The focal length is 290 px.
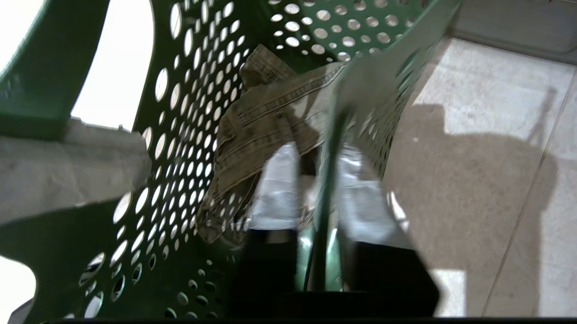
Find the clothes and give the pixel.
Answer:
[266, 121]

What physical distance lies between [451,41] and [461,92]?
0.264 ft

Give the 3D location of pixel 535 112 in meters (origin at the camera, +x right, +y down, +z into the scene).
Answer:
(0.353, -0.073, 0.413)

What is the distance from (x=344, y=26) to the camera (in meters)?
0.231

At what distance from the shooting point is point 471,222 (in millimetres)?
444

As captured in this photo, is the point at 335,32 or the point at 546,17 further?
the point at 546,17

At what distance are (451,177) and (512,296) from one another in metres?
0.196

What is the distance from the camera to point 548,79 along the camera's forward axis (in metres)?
0.408

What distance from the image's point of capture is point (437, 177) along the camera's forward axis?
1.486 ft

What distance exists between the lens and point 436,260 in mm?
457

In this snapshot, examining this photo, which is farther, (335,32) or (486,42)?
(486,42)

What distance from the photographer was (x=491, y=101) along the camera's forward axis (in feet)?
1.400

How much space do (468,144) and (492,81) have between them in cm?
9.8

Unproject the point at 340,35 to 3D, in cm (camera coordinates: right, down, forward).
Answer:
(4.1, -10.4, 23.7)

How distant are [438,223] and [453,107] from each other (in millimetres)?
183

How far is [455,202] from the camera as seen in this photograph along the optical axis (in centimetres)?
44.9

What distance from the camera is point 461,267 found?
0.446 meters

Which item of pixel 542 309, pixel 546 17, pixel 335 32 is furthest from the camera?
pixel 542 309
